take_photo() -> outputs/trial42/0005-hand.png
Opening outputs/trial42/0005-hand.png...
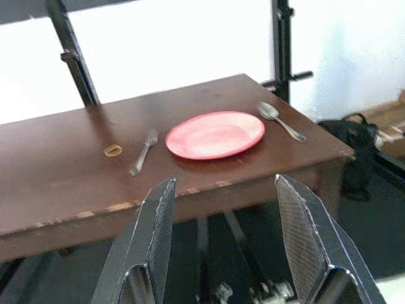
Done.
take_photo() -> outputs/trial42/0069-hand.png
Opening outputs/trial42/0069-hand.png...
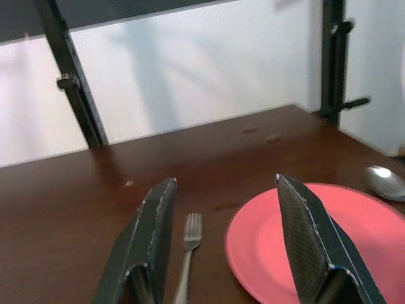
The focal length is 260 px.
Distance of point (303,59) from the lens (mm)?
900 mm, roughly.

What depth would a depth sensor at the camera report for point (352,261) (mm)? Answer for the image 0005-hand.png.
Looks like 67 mm.

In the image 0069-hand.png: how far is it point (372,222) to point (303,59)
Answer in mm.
752 mm

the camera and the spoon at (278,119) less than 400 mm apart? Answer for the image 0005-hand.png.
No

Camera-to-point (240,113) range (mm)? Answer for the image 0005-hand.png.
About 566 mm from the camera.

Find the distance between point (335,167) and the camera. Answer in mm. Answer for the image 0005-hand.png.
It's about 418 mm away.

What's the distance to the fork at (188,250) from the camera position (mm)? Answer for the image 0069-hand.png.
300 mm, roughly.

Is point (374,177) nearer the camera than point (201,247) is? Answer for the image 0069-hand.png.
No

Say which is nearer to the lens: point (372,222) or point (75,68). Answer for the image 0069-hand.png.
Point (372,222) is the nearer one.

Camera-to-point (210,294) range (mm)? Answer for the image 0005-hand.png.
That's 849 mm.

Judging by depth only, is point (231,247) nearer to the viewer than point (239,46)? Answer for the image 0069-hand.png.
Yes

